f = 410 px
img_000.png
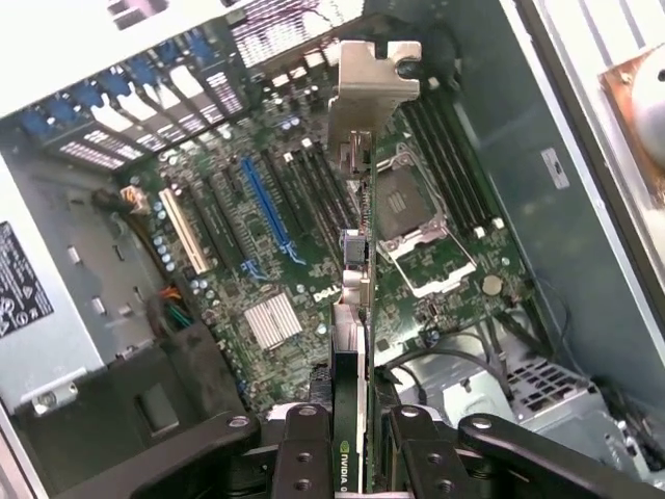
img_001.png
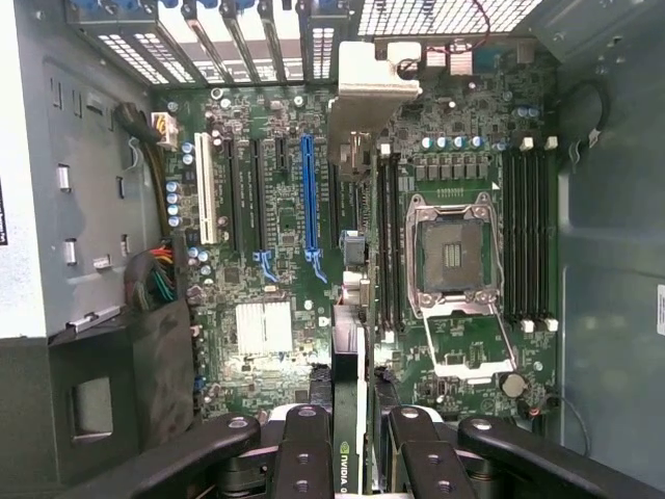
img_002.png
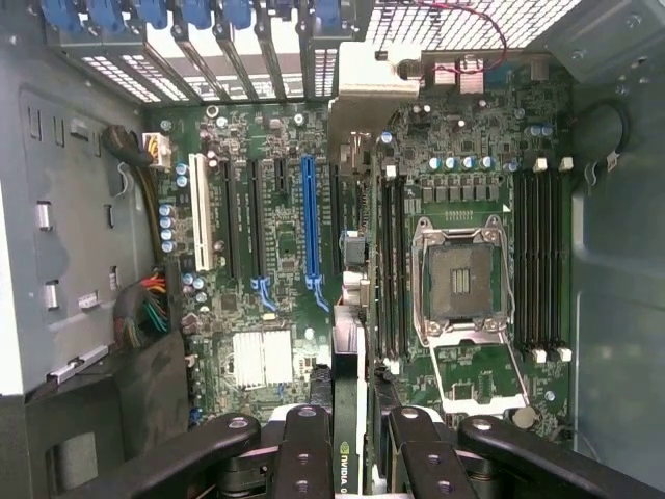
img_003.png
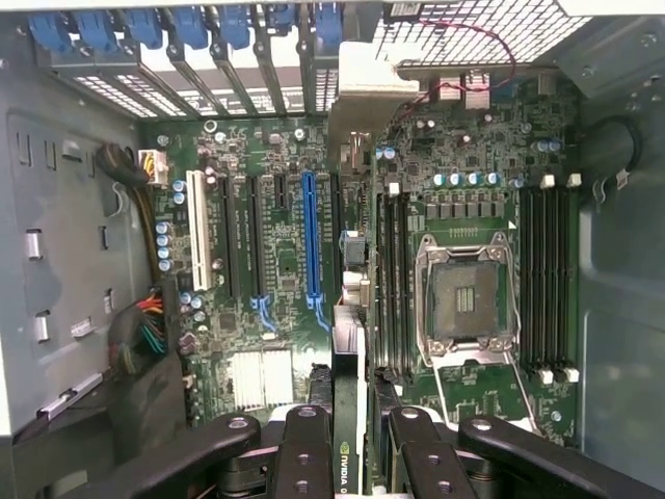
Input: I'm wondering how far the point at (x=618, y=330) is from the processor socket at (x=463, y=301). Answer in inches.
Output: approx. 4 inches
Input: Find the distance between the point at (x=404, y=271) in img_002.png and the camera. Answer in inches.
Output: approx. 13 inches
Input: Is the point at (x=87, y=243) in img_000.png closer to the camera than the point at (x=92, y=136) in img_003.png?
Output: no
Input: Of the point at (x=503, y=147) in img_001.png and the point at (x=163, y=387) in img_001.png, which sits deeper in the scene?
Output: the point at (x=503, y=147) in img_001.png
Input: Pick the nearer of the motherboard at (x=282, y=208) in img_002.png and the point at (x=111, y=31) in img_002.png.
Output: the point at (x=111, y=31) in img_002.png
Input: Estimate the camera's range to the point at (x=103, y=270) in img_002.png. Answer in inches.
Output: approx. 10 inches
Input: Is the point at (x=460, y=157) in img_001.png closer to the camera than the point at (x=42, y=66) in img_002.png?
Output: no
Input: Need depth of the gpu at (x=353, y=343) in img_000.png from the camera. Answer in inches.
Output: approx. 5 inches
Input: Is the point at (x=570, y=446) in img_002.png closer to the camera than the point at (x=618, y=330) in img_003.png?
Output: no
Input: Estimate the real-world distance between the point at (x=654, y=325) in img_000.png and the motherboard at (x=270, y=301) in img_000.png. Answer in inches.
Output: approx. 12 inches
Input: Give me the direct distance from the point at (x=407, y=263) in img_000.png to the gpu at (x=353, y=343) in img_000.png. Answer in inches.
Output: approx. 11 inches
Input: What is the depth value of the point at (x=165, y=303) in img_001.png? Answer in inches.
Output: approx. 11 inches
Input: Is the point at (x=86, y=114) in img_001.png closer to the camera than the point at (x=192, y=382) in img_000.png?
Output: yes
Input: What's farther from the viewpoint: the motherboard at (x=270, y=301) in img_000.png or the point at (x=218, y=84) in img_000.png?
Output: the motherboard at (x=270, y=301) in img_000.png
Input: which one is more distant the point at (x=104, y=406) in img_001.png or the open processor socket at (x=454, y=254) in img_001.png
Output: the open processor socket at (x=454, y=254) in img_001.png
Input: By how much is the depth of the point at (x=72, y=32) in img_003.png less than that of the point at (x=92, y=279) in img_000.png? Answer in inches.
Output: 4 inches
